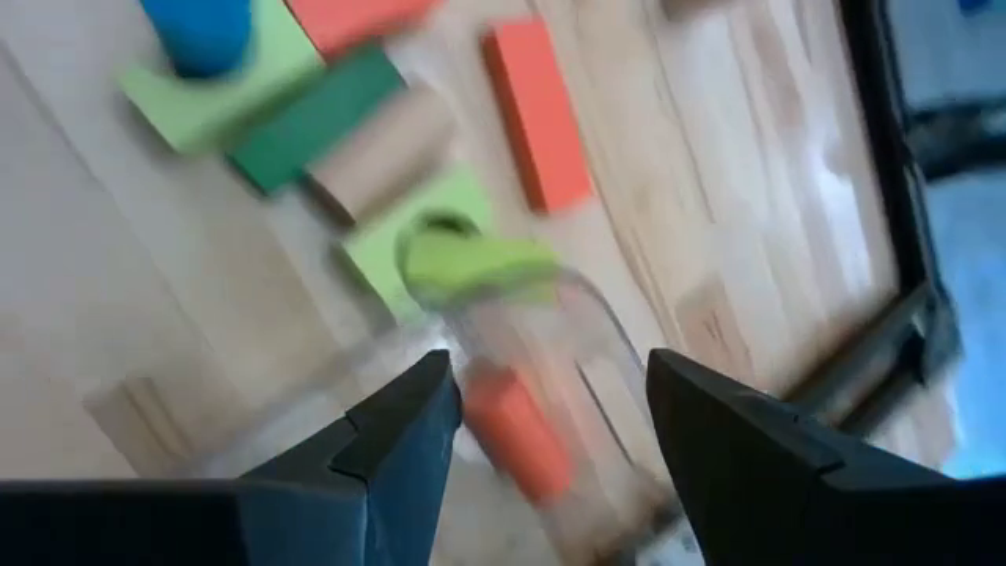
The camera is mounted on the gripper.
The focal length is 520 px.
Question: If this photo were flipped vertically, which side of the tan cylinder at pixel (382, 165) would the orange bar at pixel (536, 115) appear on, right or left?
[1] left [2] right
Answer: [2]

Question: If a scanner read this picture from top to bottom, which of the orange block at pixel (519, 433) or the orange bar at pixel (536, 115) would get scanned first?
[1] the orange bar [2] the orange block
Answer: [1]

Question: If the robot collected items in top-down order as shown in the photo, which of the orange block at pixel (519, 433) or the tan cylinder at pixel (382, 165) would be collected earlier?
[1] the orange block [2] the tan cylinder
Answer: [2]

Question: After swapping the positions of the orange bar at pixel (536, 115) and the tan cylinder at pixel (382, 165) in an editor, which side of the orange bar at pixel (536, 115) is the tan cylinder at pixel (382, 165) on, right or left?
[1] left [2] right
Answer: [2]

